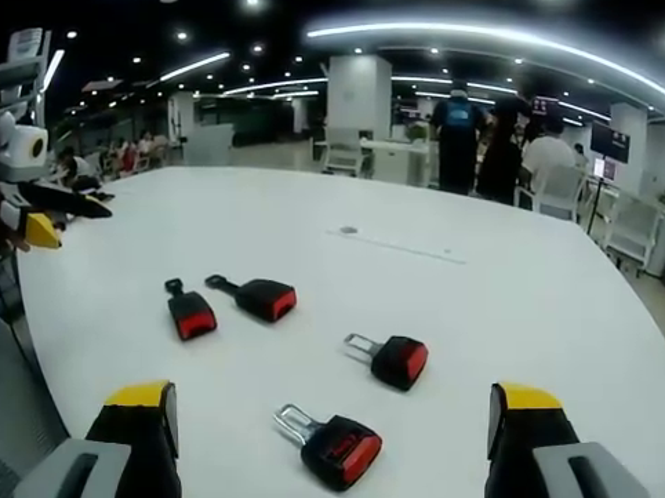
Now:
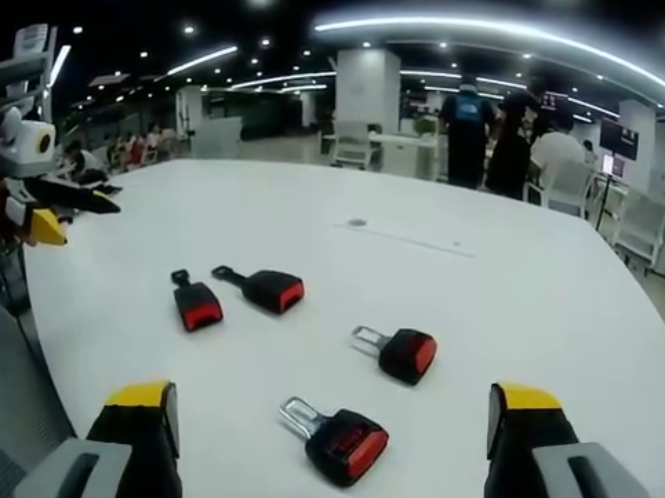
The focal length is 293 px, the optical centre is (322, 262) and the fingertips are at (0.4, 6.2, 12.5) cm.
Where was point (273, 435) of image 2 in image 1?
[269, 441]
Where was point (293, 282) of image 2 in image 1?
[285, 290]
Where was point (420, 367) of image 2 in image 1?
[411, 373]
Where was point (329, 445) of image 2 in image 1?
[324, 450]
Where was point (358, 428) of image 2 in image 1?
[351, 433]
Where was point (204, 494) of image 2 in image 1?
[203, 497]
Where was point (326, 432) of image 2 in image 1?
[320, 438]
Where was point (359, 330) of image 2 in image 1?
[351, 337]
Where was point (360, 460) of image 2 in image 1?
[355, 465]
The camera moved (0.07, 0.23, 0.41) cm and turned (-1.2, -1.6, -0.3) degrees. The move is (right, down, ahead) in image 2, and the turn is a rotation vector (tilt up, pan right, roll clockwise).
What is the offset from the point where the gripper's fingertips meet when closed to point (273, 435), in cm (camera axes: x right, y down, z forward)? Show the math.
In image 1: (269, 441)
Lens distortion: too large to triangulate
Depth ~ 20.1 cm
Right of the camera ~ -3.9 cm
Down from the camera ~ 13.7 cm
Offset = (right, down, depth) - fingertips = (-3.9, 13.7, 20.1) - (0.4, 6.2, 12.5) = (-4.3, 7.5, 7.6) cm
Between the fingers? no
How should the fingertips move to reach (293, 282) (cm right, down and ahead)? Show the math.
In image 1: (285, 290)
Lens distortion: small
Corrected for the turn = (285, 290) rotated by (1.2, 1.6, 0.3) degrees = (293, 284)
Disparity in y = 284 - 282 = 2 px, too small to triangulate
Depth ~ 36.2 cm
Right of the camera = (x - centre x) * depth / focal length = (293 - 322) * 36.2 / 293 = -3.6 cm
Down from the camera = (y - centre y) * depth / focal length = (282 - 262) * 36.2 / 293 = 2.5 cm
Offset = (right, down, depth) - fingertips = (-3.6, 2.5, 36.2) - (0.4, 6.2, 12.5) = (-4.0, -3.7, 23.7) cm
Between the fingers? no
